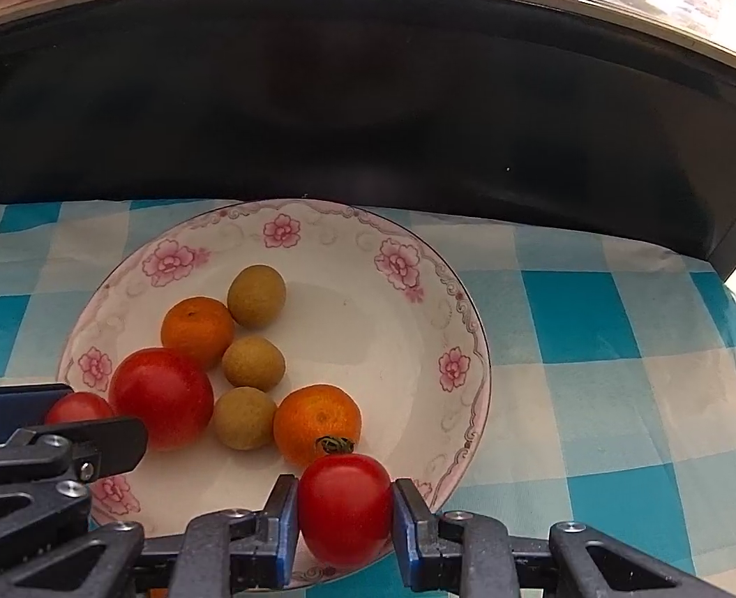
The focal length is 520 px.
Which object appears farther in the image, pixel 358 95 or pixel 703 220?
pixel 703 220

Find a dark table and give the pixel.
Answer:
(335, 58)

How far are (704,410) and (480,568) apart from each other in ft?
0.680

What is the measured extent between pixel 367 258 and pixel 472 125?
0.273 feet

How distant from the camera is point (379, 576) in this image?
0.179m

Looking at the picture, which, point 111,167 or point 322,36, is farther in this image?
point 111,167

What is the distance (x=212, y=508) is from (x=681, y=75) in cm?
27.3

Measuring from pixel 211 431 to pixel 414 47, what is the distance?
187 mm

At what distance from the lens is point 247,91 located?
234mm

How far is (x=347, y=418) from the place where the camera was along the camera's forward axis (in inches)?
7.34

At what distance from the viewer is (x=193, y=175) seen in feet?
0.923

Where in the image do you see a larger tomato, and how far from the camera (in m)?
[161,397], 0.181 m

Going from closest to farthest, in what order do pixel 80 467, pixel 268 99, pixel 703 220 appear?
pixel 80 467, pixel 268 99, pixel 703 220

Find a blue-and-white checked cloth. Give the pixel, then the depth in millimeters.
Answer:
(614,372), 232 millimeters

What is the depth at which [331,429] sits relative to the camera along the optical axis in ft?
0.598

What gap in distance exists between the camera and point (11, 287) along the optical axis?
26.2cm

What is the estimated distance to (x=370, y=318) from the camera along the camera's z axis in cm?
24.0

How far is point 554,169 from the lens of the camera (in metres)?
0.254

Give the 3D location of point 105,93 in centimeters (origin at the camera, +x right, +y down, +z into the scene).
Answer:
(-13.4, -11.3, 23.4)

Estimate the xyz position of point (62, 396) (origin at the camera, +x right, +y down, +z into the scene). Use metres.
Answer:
(-0.105, 0.031, 0.154)
